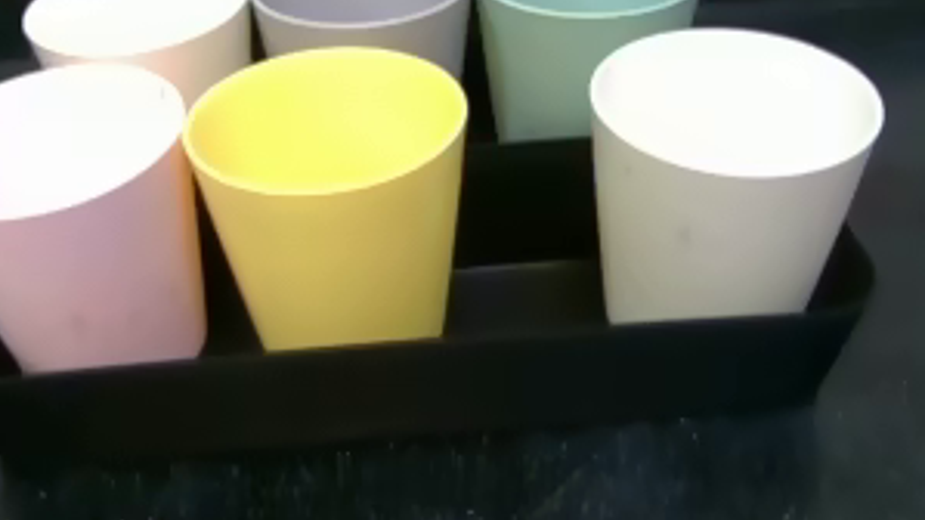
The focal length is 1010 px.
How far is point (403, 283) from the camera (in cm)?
26.1
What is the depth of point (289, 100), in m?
0.294
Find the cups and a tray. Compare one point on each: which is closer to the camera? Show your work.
Cups: at (357, 128), depth ≈ 30.1 cm
Tray: at (419, 360), depth ≈ 26.6 cm
Compare the depths: 26.6 < 30.1
Closer to the camera: tray
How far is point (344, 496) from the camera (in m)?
0.276
